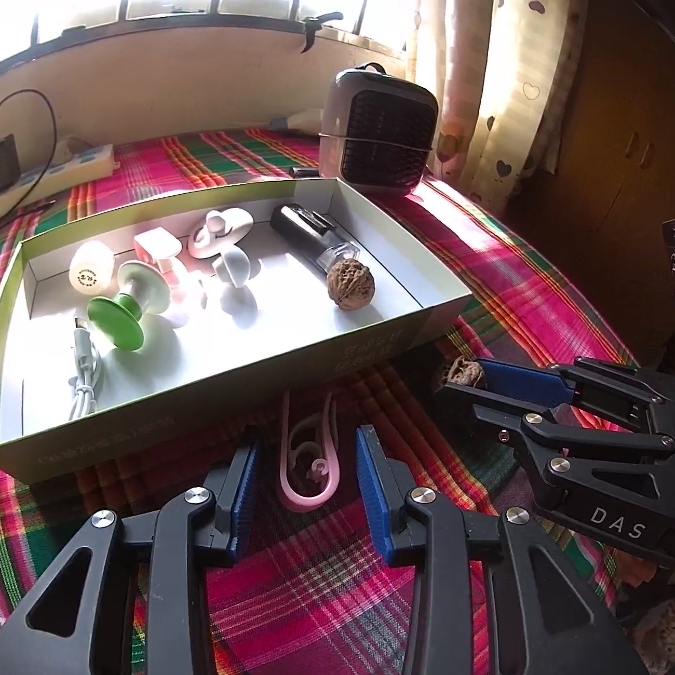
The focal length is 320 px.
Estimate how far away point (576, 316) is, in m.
0.249
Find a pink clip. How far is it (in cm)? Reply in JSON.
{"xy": [324, 472], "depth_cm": 11.4}
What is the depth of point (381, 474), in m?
0.088
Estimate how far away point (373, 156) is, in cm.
26.0
